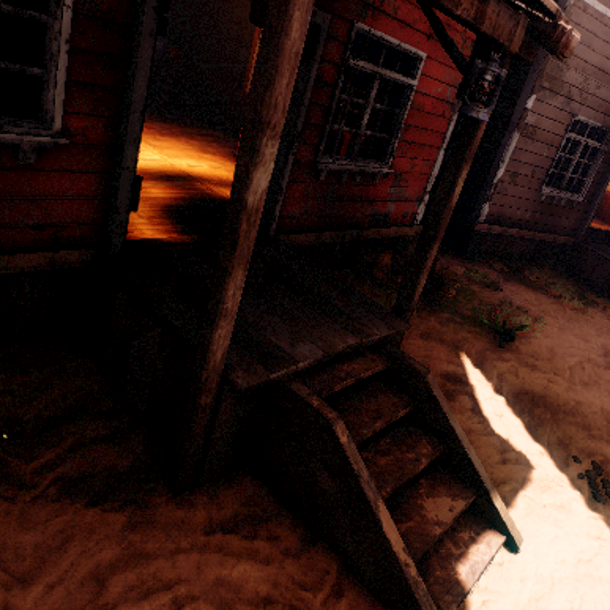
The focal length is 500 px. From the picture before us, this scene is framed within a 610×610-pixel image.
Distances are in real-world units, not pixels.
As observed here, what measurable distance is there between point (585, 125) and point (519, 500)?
791 cm

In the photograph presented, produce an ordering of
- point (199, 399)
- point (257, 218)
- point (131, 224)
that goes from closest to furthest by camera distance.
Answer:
point (257, 218) → point (199, 399) → point (131, 224)

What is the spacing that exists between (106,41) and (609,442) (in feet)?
19.7

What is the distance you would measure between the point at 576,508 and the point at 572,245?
750cm

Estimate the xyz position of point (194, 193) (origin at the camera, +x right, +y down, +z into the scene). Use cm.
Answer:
(-126, -136, 620)

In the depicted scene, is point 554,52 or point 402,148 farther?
point 402,148

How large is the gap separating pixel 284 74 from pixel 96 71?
191 centimetres

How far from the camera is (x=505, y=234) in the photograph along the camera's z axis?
9178 millimetres

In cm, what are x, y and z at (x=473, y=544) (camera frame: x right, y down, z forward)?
(125, 173, 364)

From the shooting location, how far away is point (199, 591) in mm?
3087

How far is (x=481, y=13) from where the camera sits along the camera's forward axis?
2.82m

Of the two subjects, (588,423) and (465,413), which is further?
(588,423)

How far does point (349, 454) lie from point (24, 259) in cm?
270

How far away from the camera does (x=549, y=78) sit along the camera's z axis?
25.5 feet

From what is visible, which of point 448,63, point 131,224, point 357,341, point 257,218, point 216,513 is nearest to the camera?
point 257,218

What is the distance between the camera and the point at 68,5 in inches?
130

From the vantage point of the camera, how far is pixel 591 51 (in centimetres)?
784

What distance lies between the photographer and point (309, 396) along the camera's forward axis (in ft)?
11.3

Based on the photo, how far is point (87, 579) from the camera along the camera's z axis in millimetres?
3052

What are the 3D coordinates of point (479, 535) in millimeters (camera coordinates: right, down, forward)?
(1326, 1703, 3733)

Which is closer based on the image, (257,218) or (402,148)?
(257,218)

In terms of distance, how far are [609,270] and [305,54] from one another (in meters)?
8.00

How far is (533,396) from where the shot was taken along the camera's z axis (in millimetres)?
5517
